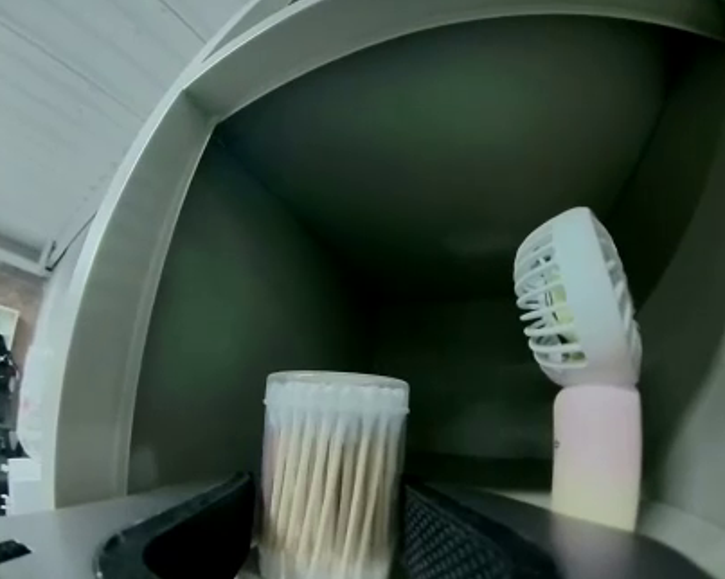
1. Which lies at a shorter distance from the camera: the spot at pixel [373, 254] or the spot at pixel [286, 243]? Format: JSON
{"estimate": "spot at pixel [286, 243]"}
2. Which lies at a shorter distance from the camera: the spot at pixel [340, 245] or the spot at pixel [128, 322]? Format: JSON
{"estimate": "spot at pixel [128, 322]"}
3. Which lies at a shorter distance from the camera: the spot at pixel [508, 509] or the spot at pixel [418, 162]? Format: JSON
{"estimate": "spot at pixel [508, 509]"}
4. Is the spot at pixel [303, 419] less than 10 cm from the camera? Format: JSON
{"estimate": true}
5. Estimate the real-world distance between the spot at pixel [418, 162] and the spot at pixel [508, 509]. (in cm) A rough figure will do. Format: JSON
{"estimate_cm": 19}
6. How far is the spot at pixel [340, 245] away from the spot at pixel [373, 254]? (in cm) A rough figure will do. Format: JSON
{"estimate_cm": 4}
